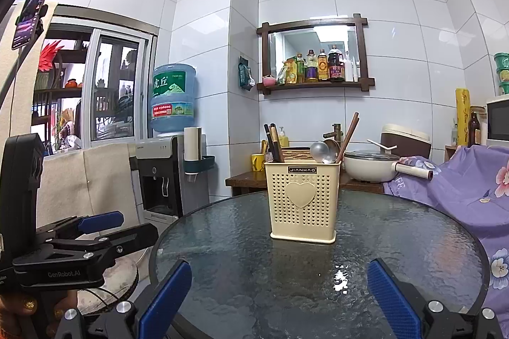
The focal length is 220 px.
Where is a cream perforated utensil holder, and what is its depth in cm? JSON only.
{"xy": [303, 187], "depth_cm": 40.9}
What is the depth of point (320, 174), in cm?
39.3
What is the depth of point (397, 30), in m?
0.993
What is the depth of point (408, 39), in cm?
99.0
